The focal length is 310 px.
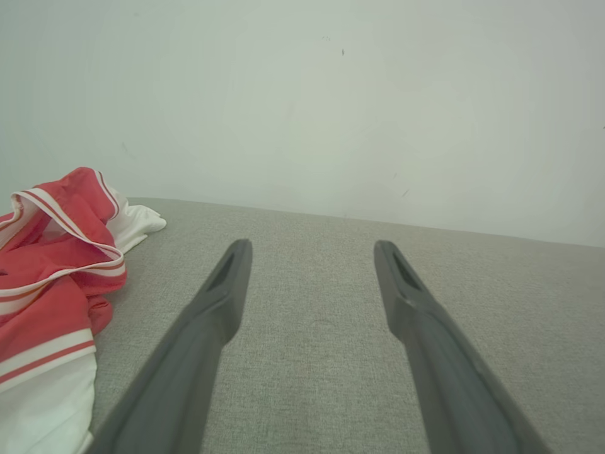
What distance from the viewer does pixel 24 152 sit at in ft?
1.96

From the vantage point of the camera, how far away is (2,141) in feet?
1.93

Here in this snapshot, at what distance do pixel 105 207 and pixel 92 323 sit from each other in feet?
0.41

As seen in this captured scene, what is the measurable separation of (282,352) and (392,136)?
510 mm

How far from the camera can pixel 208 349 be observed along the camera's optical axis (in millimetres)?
70

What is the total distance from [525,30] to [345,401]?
2.277ft

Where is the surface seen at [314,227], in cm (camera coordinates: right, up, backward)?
(1.8, -0.1, -42.6)

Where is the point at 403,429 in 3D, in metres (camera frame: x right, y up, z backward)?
(0.067, -0.133, -0.192)

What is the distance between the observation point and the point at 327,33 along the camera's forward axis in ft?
1.76

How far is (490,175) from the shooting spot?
65.1 cm

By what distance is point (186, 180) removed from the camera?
0.64 m

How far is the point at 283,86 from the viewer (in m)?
0.57

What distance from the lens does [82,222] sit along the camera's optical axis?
268 millimetres

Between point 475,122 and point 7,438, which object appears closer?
point 7,438

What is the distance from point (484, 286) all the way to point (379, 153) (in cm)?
36.1

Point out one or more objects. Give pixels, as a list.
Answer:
- crumpled garment [11,284]

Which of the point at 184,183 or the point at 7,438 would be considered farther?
the point at 184,183

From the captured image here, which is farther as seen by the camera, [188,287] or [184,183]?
[184,183]
